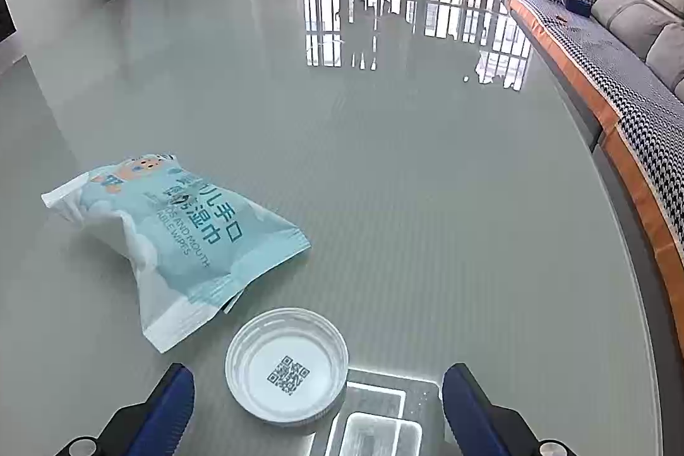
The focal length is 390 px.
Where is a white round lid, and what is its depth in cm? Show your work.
Position in the image: (285, 361)
Endpoints: (225, 366), (347, 366)
Apparent span = 347 - 225 = 122 px
Actual span ≈ 4.0 cm
Distance = focal length · actual span / apparent span = 390 · 4.0 / 122 = 12.8 cm
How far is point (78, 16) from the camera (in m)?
1.25
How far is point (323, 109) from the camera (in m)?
0.23
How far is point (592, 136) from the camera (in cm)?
98.4
